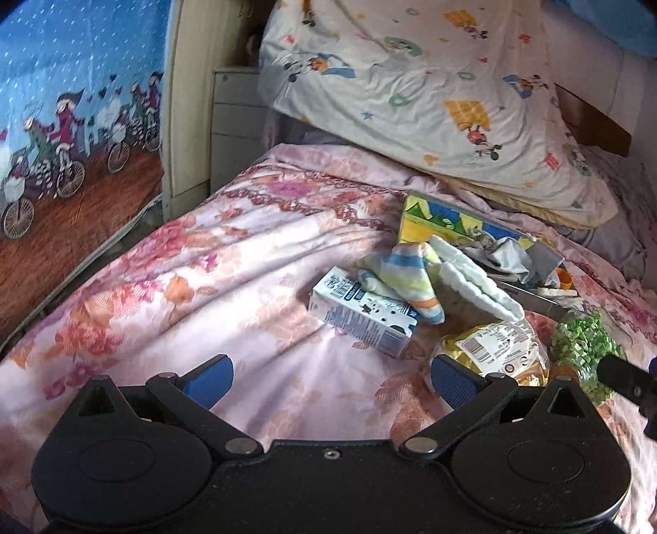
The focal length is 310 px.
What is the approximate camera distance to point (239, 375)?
25.8cm

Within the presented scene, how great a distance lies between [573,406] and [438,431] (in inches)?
1.93

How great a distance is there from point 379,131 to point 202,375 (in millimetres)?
680

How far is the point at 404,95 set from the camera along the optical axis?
2.136 ft

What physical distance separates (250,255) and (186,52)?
3.110 feet

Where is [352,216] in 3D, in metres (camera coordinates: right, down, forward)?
(0.035, -0.118, 0.532)

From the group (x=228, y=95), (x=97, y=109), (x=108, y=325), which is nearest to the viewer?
(x=108, y=325)

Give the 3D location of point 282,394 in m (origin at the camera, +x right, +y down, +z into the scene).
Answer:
(-0.043, 0.094, 0.249)

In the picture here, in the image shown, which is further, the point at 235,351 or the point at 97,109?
the point at 97,109

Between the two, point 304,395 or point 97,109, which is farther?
point 97,109

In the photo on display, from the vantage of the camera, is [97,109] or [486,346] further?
[97,109]

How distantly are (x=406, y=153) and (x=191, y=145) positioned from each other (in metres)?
0.862

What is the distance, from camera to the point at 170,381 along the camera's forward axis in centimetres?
9.0

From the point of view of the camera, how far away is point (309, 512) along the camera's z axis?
42 mm

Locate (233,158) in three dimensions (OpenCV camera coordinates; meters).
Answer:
(-0.408, -0.517, 1.152)

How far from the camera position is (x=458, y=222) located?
61.2cm

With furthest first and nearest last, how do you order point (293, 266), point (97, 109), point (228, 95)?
point (228, 95)
point (97, 109)
point (293, 266)

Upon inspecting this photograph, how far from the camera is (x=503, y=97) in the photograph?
64.9 cm

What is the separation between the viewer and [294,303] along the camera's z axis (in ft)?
1.119

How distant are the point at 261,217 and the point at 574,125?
1392mm

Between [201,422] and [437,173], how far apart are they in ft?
2.428

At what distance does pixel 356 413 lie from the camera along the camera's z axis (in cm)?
25.1

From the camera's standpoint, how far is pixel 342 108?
635 mm
